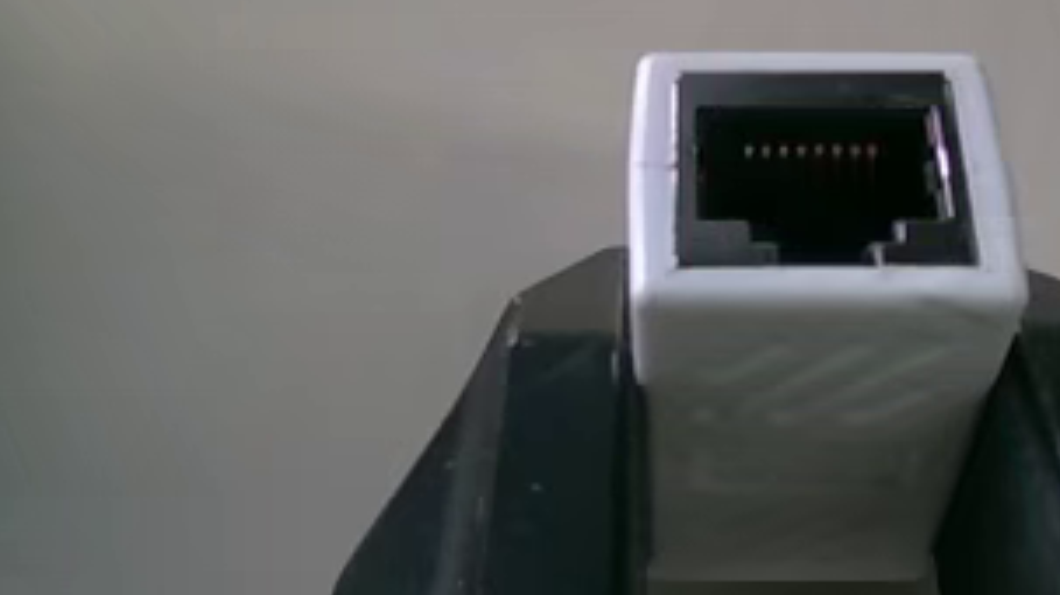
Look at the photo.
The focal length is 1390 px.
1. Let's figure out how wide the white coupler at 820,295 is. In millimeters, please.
21
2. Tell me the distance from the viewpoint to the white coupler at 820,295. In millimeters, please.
73
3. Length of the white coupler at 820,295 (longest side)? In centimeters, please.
3.3
